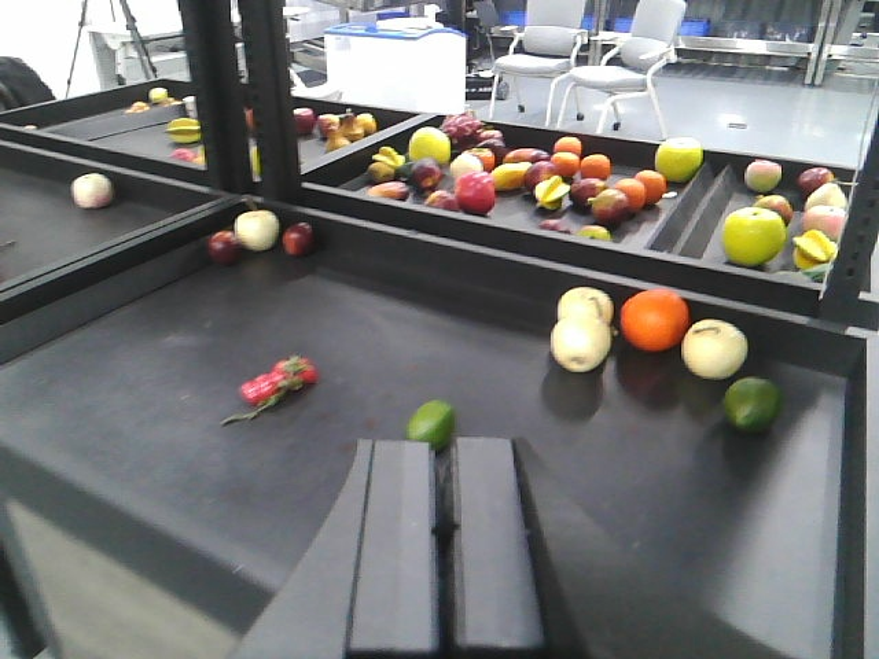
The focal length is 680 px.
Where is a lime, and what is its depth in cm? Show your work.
Pixel: (751, 398)
Edges: (752, 376), (752, 431)
Size in the image = 431 − 376 = 55 px
Actual size ≈ 7.0 cm
Distance = focal length × actual size ÷ size in the image = 680 × 7.0 ÷ 55 = 86.5 cm
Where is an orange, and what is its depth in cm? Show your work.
Pixel: (654, 316)
Edges: (620, 319), (688, 319)
Size in the image = 688 − 620 = 68 px
Actual size ≈ 9.4 cm
Distance = focal length × actual size ÷ size in the image = 680 × 9.4 ÷ 68 = 94.0 cm
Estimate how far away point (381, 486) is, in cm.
10.6
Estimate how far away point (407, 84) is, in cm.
322.1
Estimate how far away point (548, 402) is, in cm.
89.4
